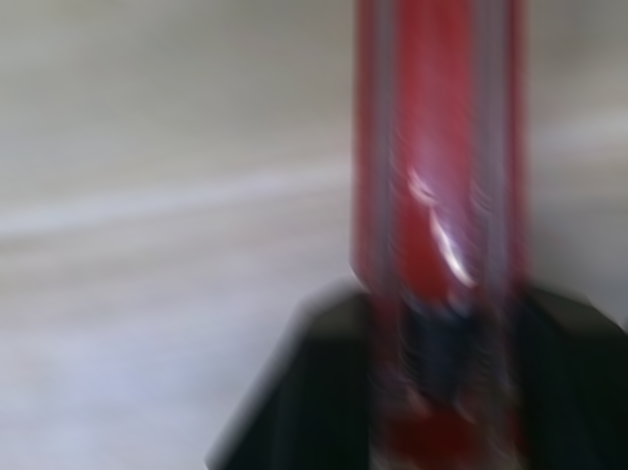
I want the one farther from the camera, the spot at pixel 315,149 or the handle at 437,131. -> the spot at pixel 315,149
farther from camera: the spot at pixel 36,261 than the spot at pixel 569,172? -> yes
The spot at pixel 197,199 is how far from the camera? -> 124mm
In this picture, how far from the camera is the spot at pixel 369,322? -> 91mm
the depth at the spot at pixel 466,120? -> 92mm
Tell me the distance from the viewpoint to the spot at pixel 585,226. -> 107mm
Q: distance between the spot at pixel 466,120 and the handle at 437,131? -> 4mm
